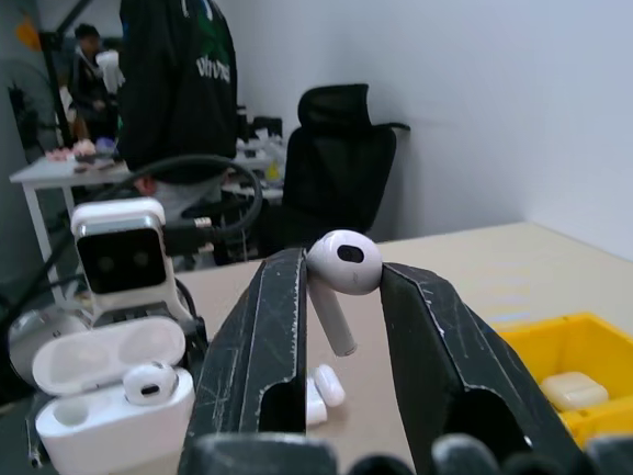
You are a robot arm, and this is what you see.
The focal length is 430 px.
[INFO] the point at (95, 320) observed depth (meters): 0.22
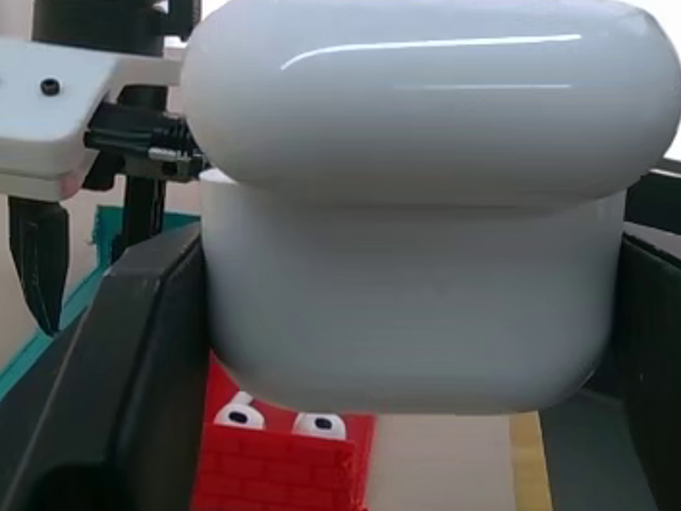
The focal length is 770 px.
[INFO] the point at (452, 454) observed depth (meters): 0.27
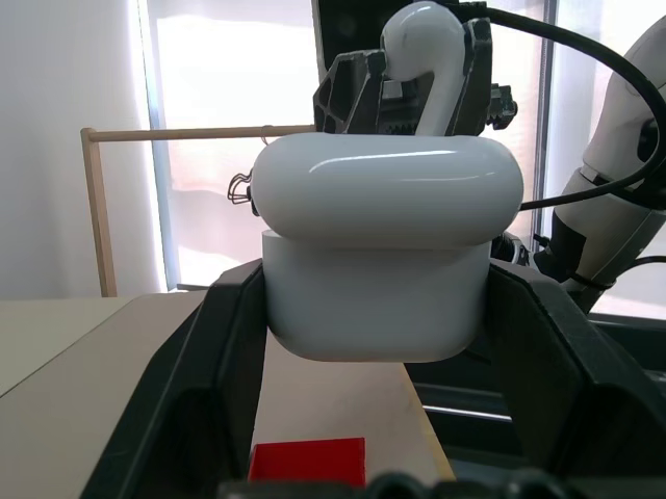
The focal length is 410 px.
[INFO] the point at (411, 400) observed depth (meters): 0.36
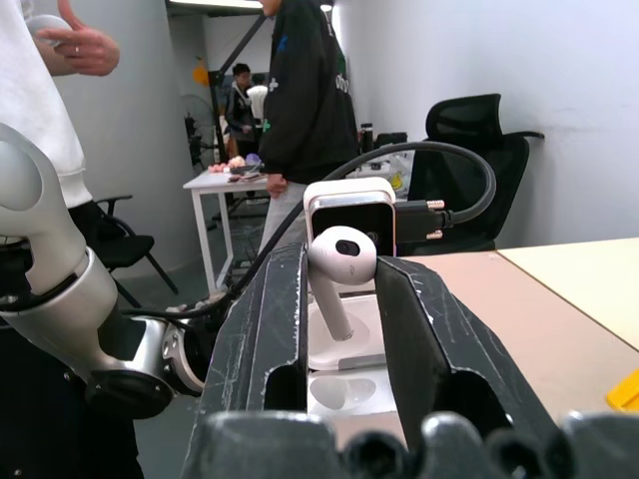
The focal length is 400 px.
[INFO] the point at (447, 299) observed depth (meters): 0.07
